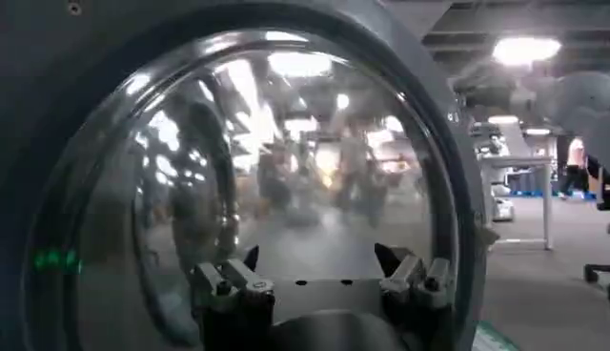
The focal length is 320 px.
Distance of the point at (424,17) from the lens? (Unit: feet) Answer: 18.5 ft.
